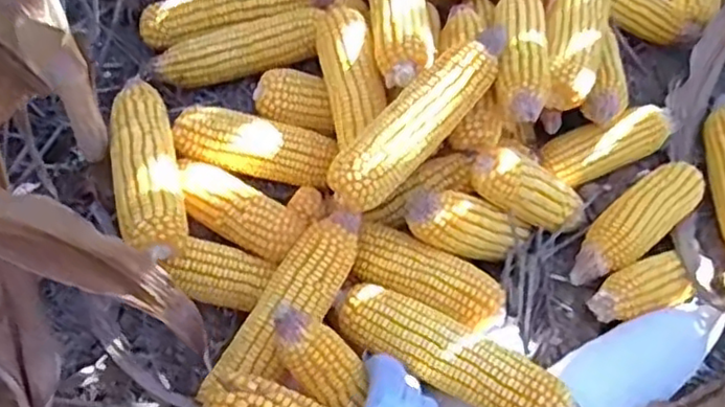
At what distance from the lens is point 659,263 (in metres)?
0.641

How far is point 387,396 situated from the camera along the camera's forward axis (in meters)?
0.498

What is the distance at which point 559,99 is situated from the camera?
64.9 cm

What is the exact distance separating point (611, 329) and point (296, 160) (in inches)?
12.92

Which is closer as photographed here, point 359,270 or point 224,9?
point 359,270

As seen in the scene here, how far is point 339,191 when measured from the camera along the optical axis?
0.566m

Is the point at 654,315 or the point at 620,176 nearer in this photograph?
the point at 654,315

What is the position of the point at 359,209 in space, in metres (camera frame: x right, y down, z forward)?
(-0.003, 0.005, 0.568)

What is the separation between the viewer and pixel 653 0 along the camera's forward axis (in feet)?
2.521

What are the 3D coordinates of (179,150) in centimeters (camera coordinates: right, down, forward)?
(-17.1, -5.0, 63.5)

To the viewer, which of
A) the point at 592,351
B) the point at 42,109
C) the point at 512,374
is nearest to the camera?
the point at 512,374

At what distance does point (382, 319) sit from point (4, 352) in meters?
0.274

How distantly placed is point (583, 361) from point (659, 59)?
0.400m

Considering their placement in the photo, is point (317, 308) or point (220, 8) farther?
point (220, 8)

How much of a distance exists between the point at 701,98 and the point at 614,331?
30.7cm

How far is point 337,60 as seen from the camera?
2.079ft

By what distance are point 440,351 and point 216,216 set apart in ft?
0.749

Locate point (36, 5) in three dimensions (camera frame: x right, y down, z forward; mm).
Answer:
(-212, -129, 443)

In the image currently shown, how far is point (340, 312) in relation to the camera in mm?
578

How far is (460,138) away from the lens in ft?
2.059

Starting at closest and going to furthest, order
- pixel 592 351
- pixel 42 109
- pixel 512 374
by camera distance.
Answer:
pixel 512 374
pixel 592 351
pixel 42 109

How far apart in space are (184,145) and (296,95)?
11.7 cm

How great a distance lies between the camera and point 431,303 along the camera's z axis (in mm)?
583
